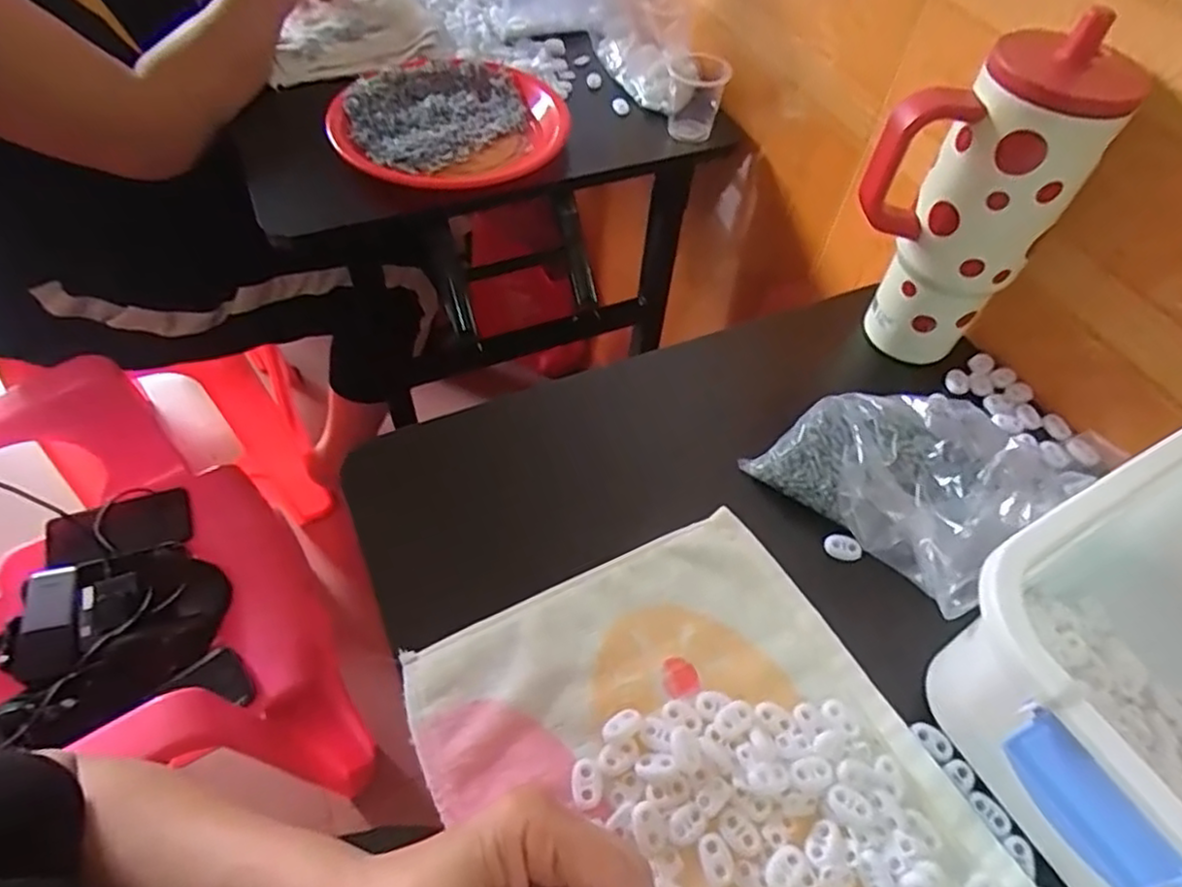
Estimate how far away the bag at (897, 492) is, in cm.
41.4
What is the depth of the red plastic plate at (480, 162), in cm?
70.6
